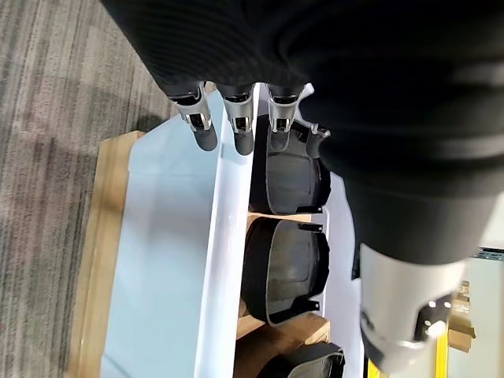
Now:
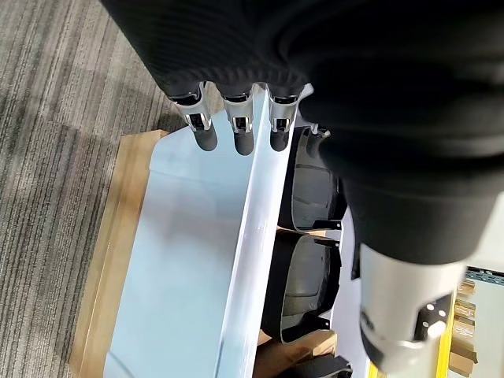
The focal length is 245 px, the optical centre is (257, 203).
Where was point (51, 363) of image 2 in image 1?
[49, 373]
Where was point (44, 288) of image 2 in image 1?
[34, 299]
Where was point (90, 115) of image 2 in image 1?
[66, 122]
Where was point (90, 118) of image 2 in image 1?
[65, 125]
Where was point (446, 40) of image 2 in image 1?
on the gripper
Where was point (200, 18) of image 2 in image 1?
on the gripper
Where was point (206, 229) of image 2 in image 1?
[185, 223]
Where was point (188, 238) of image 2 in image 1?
[169, 234]
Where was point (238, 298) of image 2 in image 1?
[215, 284]
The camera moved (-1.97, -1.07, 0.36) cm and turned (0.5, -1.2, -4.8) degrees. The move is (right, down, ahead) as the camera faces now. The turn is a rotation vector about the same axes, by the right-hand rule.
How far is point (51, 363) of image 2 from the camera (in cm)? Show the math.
In image 1: (49, 373)
Lens distortion: small
With the camera's turn undone = (49, 373) rotated by (-0.5, 1.2, 4.8) degrees = (43, 355)
Parallax in x = 43 − 51 = -8 px, too small to triangulate
Depth ≈ 46.6 cm
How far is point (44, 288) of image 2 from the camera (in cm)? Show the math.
In image 1: (34, 299)
Lens distortion: small
With the camera's turn undone = (34, 299) rotated by (-0.5, 1.2, 4.8) degrees = (35, 281)
Parallax in x = 35 − 44 = -9 px, too small to triangulate
Depth ≈ 45.4 cm
